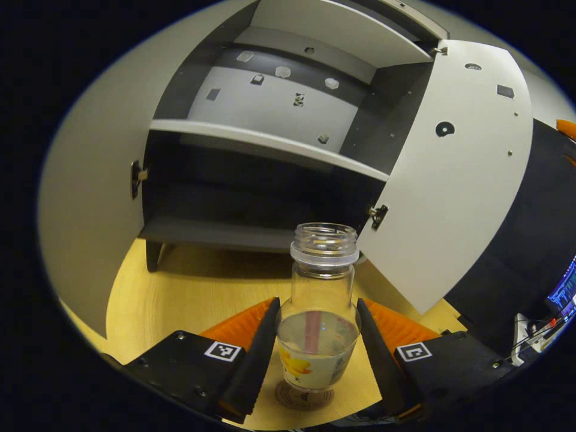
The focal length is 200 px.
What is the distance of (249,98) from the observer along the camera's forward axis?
43.3 centimetres

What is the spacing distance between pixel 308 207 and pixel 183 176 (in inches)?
14.21

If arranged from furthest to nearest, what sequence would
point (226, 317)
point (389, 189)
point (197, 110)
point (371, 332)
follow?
point (197, 110)
point (389, 189)
point (226, 317)
point (371, 332)

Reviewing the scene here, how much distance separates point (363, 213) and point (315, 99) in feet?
1.32

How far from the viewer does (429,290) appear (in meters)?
0.21

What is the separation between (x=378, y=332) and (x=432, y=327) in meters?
0.44

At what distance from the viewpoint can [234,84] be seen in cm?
39.7

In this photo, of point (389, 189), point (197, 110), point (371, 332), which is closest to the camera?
point (371, 332)

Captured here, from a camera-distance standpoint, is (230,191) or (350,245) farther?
(230,191)

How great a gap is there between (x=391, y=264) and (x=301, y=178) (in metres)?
0.37

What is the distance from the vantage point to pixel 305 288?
0.10 m

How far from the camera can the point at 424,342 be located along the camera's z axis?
0.05 m

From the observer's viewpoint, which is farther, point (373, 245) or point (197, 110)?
point (197, 110)

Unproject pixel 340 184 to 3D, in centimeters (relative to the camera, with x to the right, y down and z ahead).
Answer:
(13.9, -9.7, 49.4)

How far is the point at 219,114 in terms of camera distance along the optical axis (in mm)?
443

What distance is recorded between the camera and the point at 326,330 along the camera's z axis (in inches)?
3.51

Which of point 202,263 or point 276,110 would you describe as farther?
point 276,110

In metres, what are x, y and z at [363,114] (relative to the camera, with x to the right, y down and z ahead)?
(0.211, -0.348, 0.468)

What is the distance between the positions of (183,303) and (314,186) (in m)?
0.48

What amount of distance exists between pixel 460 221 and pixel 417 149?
0.583 ft

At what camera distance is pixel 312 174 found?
0.55 meters

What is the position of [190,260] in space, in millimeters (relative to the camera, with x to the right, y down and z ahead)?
(-215, 105, 369)

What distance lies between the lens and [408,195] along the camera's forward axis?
11.24 inches
